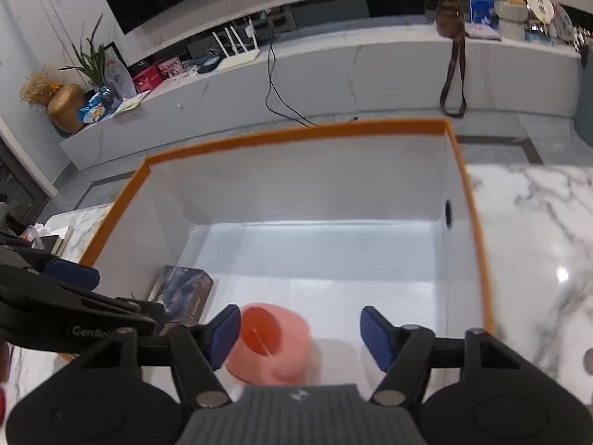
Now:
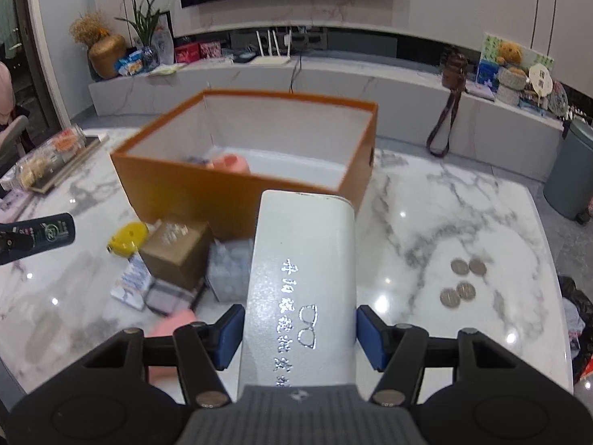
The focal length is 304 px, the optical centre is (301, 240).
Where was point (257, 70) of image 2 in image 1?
[227, 74]
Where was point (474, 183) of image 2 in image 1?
[568, 191]
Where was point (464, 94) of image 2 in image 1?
[468, 40]
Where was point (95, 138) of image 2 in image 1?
[57, 237]
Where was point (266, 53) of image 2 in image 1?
[231, 53]
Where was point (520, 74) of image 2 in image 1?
[520, 3]
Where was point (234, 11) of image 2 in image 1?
[182, 19]
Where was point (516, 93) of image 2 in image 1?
[521, 26]
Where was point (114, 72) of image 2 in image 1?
[79, 124]
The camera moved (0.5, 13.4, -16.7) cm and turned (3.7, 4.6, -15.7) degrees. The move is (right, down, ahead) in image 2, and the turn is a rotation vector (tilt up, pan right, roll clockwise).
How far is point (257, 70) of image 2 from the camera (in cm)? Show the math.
In image 1: (227, 74)
Lens distortion: too large to triangulate
Estimated depth ≈ 131.3 cm
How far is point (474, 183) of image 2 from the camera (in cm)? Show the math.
In image 1: (568, 191)
Lens distortion: too large to triangulate
Estimated depth ≈ 43.1 cm
